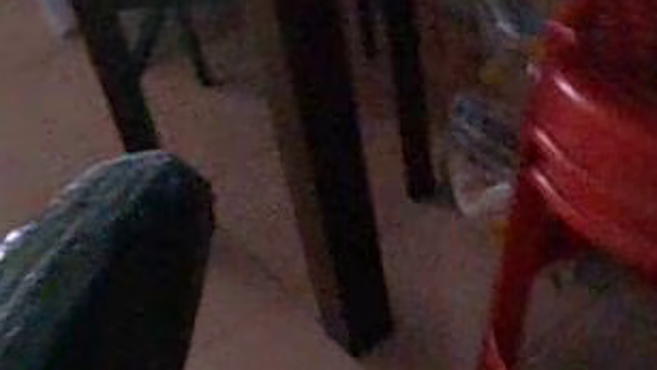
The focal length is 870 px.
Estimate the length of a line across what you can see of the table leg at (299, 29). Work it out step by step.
Physical size ≈ 7.3 cm
Endpoints: (255, 40), (338, 20)
Size in pixels = √((338 - 255)² + (40 - 20)²) = 85 px
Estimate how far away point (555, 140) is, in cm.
62.4
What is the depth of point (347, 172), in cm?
84.8
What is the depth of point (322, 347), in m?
1.031
